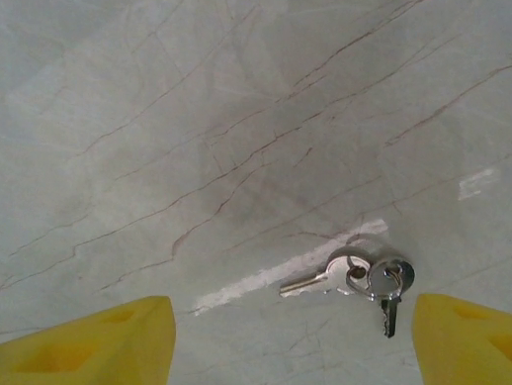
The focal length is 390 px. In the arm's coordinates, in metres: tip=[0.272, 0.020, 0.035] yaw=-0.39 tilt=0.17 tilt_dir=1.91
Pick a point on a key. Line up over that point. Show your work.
Key: at (351, 263)
Spot straight below the gripper: (301, 254)
Gap right in the picture ≈ 0.015 m
Gap up in the picture ≈ -0.002 m
Picture right, in the arm's axes = (cos(yaw), sin(yaw)) = (cos(-0.39), sin(-0.39)) = (0.925, -0.380)
Picture up, in the arm's axes = (-sin(yaw), cos(yaw)) = (0.380, 0.925)
Move = gap right · picture right + gap up · picture up = 0.015 · (0.925, -0.380) + (-0.002) · (0.380, 0.925) = (0.013, -0.008) m
New position = tip + move = (0.272, 0.020) + (0.013, -0.008) = (0.285, 0.012) m
Distance to move = √(0.013² + (-0.008)²) = 0.015 m
Lined up before the move (within 0.02 m)? 0.015 < 0.02, so yes
